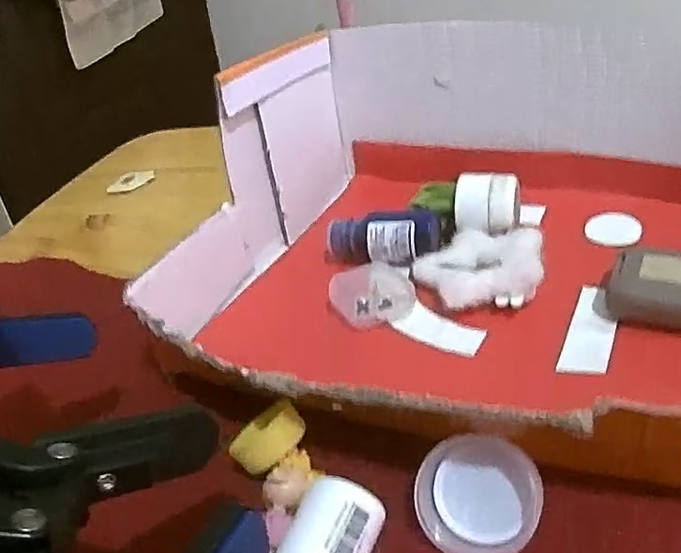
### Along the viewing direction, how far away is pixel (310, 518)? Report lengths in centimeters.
16.7 cm

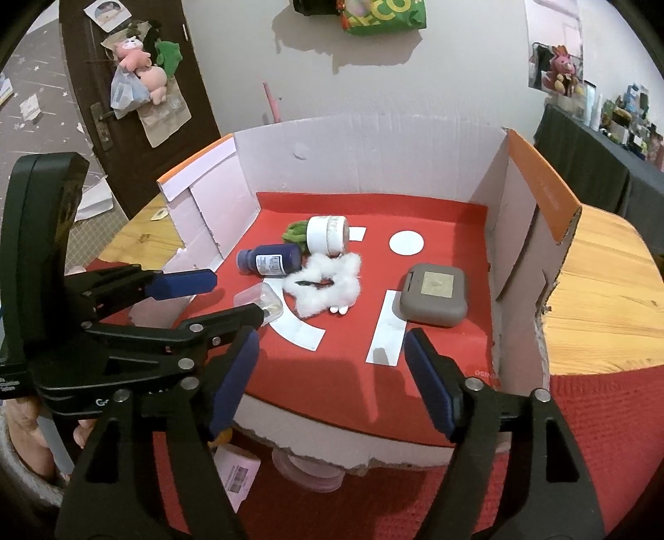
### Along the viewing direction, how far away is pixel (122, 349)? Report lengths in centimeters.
8.7 cm

